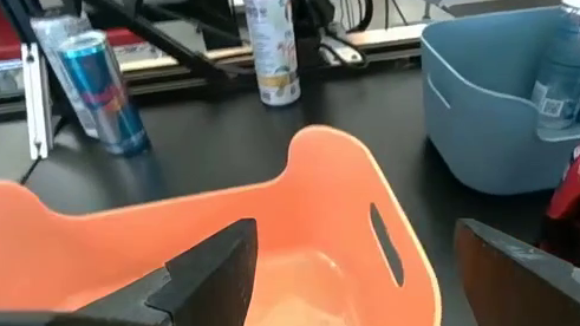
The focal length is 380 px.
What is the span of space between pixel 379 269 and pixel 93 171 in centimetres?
38.1

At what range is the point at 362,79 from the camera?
591 mm

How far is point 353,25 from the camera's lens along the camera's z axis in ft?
4.768

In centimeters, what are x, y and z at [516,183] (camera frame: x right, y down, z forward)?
(20.8, 1.9, 33.3)

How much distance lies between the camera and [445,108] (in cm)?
35.4

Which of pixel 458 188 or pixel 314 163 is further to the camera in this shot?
pixel 458 188

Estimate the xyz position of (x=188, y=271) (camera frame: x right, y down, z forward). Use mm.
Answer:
(-19, 20, 73)

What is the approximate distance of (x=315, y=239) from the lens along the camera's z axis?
1.043 ft

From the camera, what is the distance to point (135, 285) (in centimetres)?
6.8

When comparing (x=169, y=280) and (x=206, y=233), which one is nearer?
(x=169, y=280)

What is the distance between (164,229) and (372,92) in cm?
36.7

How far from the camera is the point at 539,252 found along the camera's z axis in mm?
77

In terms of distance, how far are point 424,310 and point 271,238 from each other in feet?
0.557

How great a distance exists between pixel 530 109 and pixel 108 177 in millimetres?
439

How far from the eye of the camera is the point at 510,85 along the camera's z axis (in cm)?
45.8

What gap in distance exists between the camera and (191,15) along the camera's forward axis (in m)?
0.881

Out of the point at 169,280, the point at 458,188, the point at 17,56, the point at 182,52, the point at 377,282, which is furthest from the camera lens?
the point at 17,56

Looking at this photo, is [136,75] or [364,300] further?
[136,75]

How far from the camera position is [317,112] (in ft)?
1.717

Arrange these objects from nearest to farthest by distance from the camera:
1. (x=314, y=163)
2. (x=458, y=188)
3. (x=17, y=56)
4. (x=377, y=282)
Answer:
(x=377, y=282) < (x=314, y=163) < (x=458, y=188) < (x=17, y=56)

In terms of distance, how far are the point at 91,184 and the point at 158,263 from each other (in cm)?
19.1

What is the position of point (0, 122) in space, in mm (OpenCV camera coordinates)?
(-438, -61, 608)

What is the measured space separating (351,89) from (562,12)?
10.86 inches
